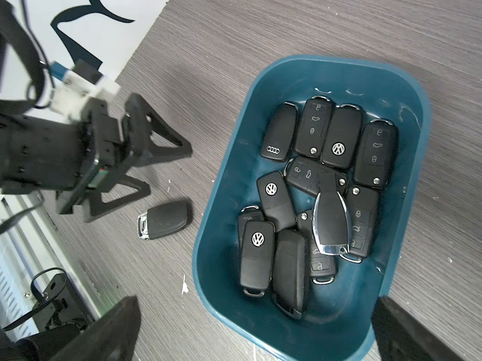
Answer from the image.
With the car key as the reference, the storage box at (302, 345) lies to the right in the picture.
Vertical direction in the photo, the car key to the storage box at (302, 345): down.
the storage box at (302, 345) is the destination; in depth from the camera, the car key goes closer
